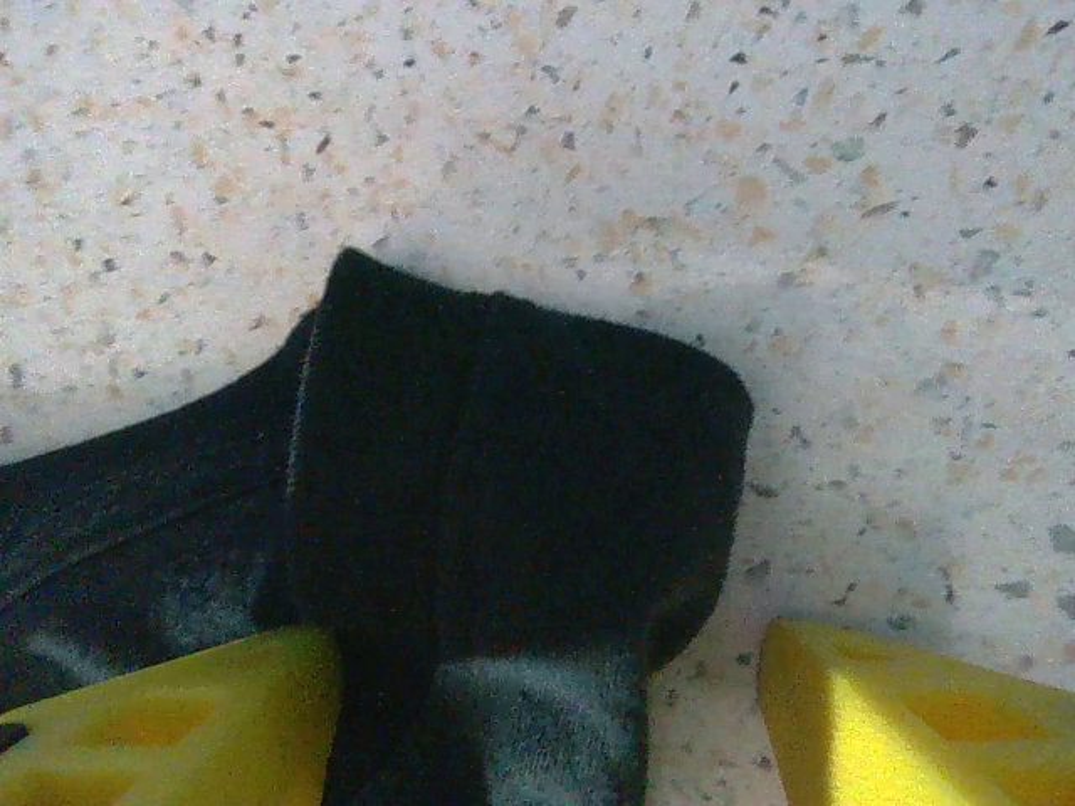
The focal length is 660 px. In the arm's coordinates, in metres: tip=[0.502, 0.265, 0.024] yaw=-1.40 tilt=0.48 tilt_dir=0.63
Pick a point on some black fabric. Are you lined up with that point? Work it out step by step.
Black fabric: pixel (487, 486)
Spot straight below the gripper: (549, 653)
Error right in the image ≈ -0.005 m
Error up in the image ≈ 0.026 m
Image right, in the arm's axes = (cos(yaw), sin(yaw)) = (cos(-1.40), sin(-1.40)) = (0.170, -0.985)
Image up, in the arm's axes = (-sin(yaw), cos(yaw)) = (0.985, 0.170)
Move = error right × image right + error up × image up = -0.005 × (0.170, -0.985) + 0.026 × (0.985, 0.170) = (0.025, 0.009) m
Goal = tip + move = (0.502, 0.265) + (0.025, 0.009) = (0.527, 0.274) m
Distance to move = √(0.025² + 0.009²) = 0.027 m
Lined up (within 0.02 m)? 0.027 ≥ 0.02, so no
